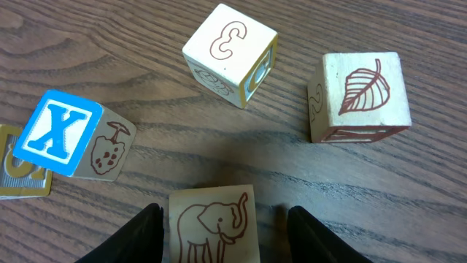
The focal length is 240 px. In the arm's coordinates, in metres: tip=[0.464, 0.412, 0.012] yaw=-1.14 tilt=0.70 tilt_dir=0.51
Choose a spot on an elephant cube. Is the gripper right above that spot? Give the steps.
Elephant cube: at (213, 212)
Where the gripper would land: (230, 217)
Offset right in the image ≈ -0.004 m
Offset up in the image ≈ 0.003 m
Image right, in the arm's axes = (cos(yaw), sin(yaw)) = (cos(-1.14), sin(-1.14)) = (0.418, -0.909)
Image up, in the arm's axes = (-sin(yaw), cos(yaw)) = (0.909, 0.418)
Move = offset right × image right + offset up × image up = -0.004 × (0.418, -0.909) + 0.003 × (0.909, 0.418) = (0.001, 0.005) m
New position = tip + move = (0.464, 0.412) + (0.001, 0.005) = (0.465, 0.417) m
Length of the move = √(0.001² + 0.005²) = 0.005 m
Lined up (within 0.02 m)? 0.005 < 0.02, so yes
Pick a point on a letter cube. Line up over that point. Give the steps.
Letter cube: at (75, 141)
Where the gripper would land: (230, 217)
Offset right in the image ≈ -0.060 m
Offset up in the image ≈ 0.028 m
Image right, in the arm's axes = (cos(yaw), sin(yaw)) = (cos(-1.14), sin(-1.14)) = (0.418, -0.909)
Image up, in the arm's axes = (-sin(yaw), cos(yaw)) = (0.909, 0.418)
Move = offset right × image right + offset up × image up = -0.060 × (0.418, -0.909) + 0.028 × (0.909, 0.418) = (0.000, 0.066) m
New position = tip + move = (0.464, 0.412) + (0.000, 0.066) = (0.464, 0.478) m
Length of the move = √(0.000² + 0.066²) = 0.066 m
Lined up before the move (within 0.02 m)? 0.066 ≥ 0.02, so no
